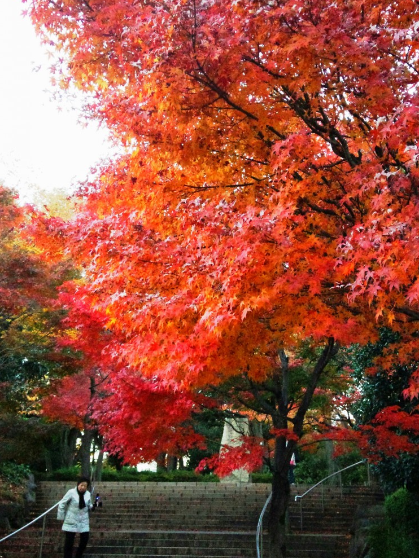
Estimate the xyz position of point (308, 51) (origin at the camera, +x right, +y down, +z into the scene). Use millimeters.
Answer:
(870, -2009, 5085)

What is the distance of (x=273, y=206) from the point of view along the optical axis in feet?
17.0

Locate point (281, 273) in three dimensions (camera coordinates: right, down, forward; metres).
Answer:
(0.64, -0.05, 5.12)

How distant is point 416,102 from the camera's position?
4.10 metres

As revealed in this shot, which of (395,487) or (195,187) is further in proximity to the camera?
(395,487)

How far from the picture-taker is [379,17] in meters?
5.14

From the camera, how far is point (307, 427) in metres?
19.8

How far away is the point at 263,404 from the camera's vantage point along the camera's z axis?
31.9ft

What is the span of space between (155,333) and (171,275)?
0.61 metres

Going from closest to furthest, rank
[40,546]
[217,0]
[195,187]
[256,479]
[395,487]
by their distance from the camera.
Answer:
[217,0], [195,187], [40,546], [395,487], [256,479]

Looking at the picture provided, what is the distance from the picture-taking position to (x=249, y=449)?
996 cm

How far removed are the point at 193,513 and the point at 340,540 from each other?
138 inches

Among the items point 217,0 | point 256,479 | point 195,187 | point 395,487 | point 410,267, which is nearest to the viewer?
point 410,267

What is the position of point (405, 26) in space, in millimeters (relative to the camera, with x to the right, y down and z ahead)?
(1833, -2365, 5397)

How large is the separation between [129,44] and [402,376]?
28.1 feet

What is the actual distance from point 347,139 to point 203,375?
10.7 feet

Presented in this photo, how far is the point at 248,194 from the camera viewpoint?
611cm

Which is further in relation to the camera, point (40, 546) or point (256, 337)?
point (40, 546)

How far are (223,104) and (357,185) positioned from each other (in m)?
1.52

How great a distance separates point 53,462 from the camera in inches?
995

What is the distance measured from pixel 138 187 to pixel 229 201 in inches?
42.6

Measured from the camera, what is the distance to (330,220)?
611cm

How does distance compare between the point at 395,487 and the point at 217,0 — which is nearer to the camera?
the point at 217,0
